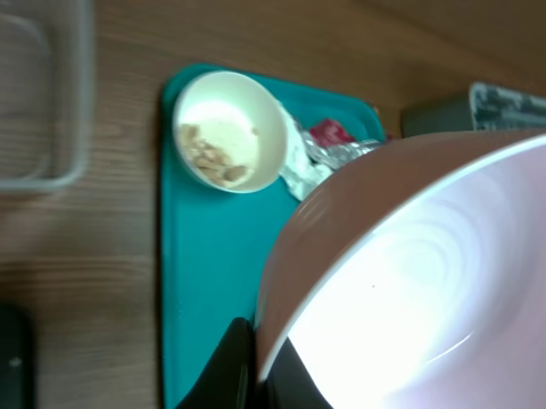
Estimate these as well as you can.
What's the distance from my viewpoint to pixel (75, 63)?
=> ~32.9 centimeters
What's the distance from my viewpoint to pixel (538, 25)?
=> ~63.2 centimeters
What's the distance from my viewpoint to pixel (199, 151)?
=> ~36.3 centimeters
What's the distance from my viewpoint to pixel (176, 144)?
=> ~34.5 centimeters
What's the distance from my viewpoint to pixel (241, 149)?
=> ~39.3 centimeters
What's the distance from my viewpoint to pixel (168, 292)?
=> ~34.1 centimeters
